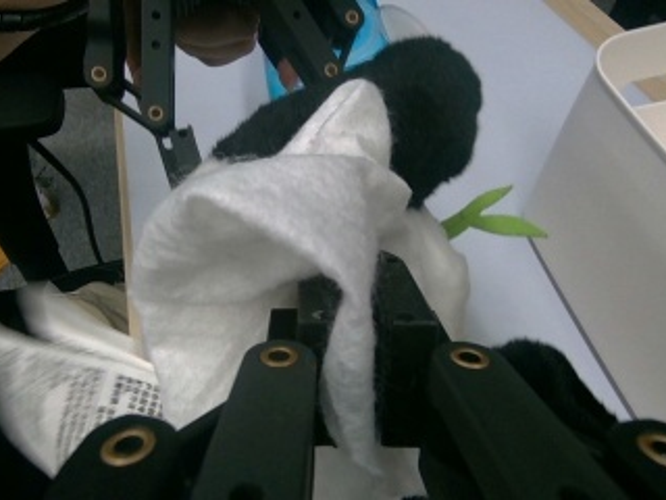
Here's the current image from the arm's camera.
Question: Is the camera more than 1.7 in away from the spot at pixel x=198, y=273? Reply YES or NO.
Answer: YES

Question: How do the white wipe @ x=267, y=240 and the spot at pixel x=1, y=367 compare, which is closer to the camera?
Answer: the white wipe @ x=267, y=240

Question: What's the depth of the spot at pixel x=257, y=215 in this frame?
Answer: 8 cm

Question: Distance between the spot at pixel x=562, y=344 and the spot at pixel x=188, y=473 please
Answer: 32 cm

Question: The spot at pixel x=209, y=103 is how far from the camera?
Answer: 47 cm

